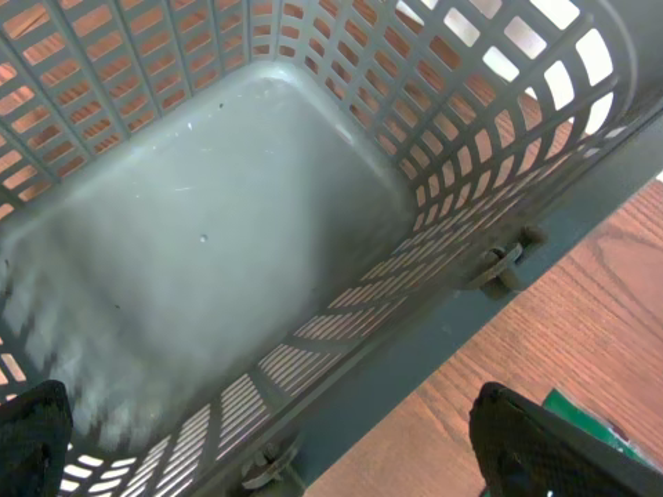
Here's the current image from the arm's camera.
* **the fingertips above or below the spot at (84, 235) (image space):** Below
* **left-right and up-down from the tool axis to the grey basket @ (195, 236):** Left: 6 centimeters, down: 9 centimeters
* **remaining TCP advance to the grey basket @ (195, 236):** 29 centimeters
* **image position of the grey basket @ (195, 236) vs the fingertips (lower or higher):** Higher
